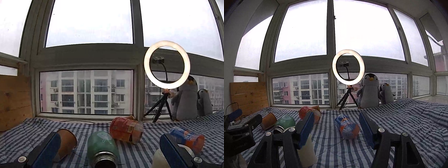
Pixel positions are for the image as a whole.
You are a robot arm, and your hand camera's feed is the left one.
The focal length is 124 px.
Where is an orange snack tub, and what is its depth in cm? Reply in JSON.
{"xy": [127, 129], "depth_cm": 39.7}
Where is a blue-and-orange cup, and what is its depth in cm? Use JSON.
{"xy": [188, 138], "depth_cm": 29.5}
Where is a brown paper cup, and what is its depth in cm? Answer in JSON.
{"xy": [67, 143], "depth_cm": 30.7}
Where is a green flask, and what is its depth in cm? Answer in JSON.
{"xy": [103, 152], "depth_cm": 24.6}
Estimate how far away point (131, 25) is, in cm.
72.0
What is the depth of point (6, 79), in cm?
47.1
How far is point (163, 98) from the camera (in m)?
0.659
